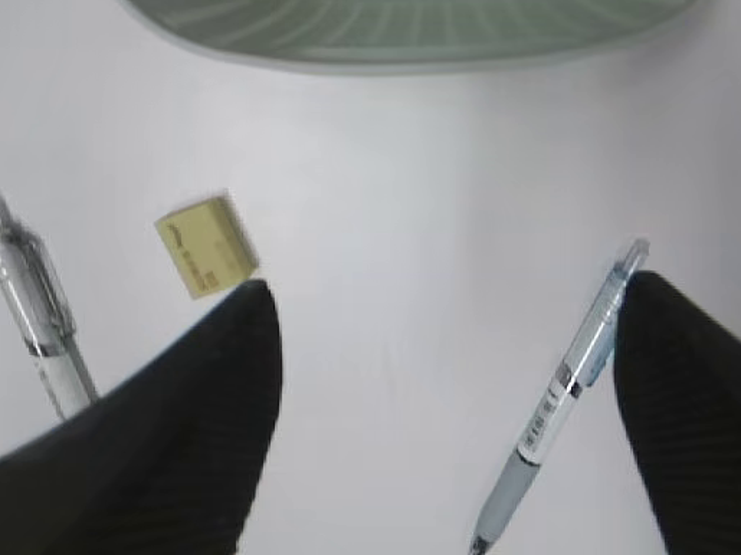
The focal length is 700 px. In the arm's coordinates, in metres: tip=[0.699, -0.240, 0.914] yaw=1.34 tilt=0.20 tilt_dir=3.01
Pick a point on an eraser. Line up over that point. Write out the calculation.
Eraser: pixel (213, 253)
Spot straight below the gripper: (450, 169)
Offset right in the picture ≈ -0.083 m
Offset up in the picture ≈ -0.028 m
Picture right, in the arm's axes = (cos(yaw), sin(yaw)) = (cos(1.34), sin(1.34)) = (0.229, 0.973)
Picture up, in the arm's axes = (-sin(yaw), cos(yaw)) = (-0.973, 0.229)
Move = offset right · picture right + offset up · picture up = -0.083 · (0.229, 0.973) + (-0.028) · (-0.973, 0.229) = (0.008, -0.087) m
New position = tip + move = (0.699, -0.240) + (0.008, -0.087) = (0.707, -0.327) m
Length of the move = √(0.008² + (-0.087)²) = 0.087 m
Lined up before the move (within 0.02 m)? 0.087 ≥ 0.02, so no
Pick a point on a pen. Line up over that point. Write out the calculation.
Pen: pixel (25, 273)
Spot straight below the gripper: (450, 169)
Offset right in the picture ≈ -0.150 m
Offset up in the picture ≈ -0.036 m
Picture right, in the arm's axes = (cos(yaw), sin(yaw)) = (cos(1.34), sin(1.34)) = (0.229, 0.973)
Picture up, in the arm's axes = (-sin(yaw), cos(yaw)) = (-0.973, 0.229)
Move = offset right · picture right + offset up · picture up = -0.150 · (0.229, 0.973) + (-0.036) · (-0.973, 0.229) = (0.001, -0.154) m
New position = tip + move = (0.699, -0.240) + (0.001, -0.154) = (0.700, -0.394) m
Length of the move = √(0.001² + (-0.154)²) = 0.154 m
Lined up before the move (within 0.02 m)? 0.154 ≥ 0.02, so no
